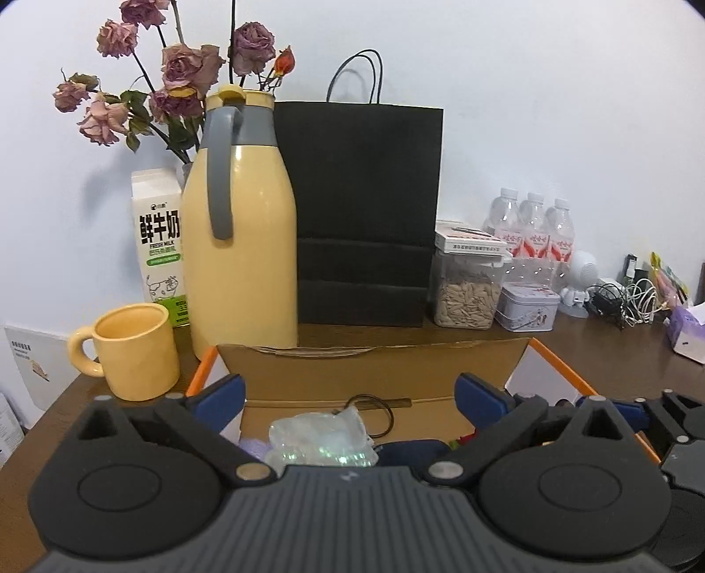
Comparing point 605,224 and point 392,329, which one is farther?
point 605,224

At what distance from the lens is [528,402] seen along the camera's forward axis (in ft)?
0.29

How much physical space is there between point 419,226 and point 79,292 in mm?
771

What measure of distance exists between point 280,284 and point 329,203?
0.511ft

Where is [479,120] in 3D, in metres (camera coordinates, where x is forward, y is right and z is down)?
(0.501, 0.233, -0.314)

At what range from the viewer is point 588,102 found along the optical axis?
1.545ft

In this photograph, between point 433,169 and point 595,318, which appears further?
point 595,318

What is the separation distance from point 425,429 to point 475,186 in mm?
443

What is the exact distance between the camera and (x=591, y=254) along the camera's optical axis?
54.5cm

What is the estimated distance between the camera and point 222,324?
0.34 metres

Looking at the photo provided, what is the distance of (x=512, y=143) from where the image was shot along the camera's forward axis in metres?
0.52

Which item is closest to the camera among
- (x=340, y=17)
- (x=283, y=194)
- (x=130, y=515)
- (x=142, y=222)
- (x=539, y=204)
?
(x=130, y=515)

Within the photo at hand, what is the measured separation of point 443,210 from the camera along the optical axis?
564mm

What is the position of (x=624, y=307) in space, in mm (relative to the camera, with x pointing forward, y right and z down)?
(548, 615, 30)

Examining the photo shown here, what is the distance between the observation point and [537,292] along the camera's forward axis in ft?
1.63

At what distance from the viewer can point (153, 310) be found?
33.4cm

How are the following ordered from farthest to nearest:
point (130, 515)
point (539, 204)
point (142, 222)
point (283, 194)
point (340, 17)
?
point (539, 204)
point (340, 17)
point (142, 222)
point (283, 194)
point (130, 515)

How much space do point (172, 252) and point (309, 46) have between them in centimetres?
41.4

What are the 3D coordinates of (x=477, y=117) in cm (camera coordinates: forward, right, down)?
(49.9, 22.9, -31.9)

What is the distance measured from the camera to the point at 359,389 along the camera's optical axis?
12.35 inches

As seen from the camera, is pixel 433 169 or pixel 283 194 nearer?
pixel 283 194

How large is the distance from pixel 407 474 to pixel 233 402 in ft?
0.29

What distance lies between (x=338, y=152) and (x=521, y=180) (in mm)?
361
